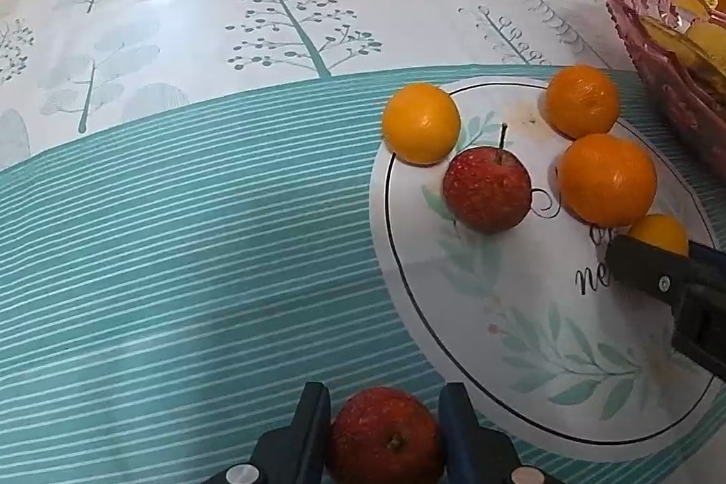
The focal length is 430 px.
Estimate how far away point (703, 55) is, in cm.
15.5
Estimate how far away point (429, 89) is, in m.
0.162
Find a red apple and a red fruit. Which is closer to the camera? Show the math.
Red apple: at (486, 185), depth ≈ 15.1 cm
Red fruit: at (385, 459), depth ≈ 9.9 cm
Compare the depths: 9.9 < 15.1
Closer: red fruit
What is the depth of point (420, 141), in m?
0.161
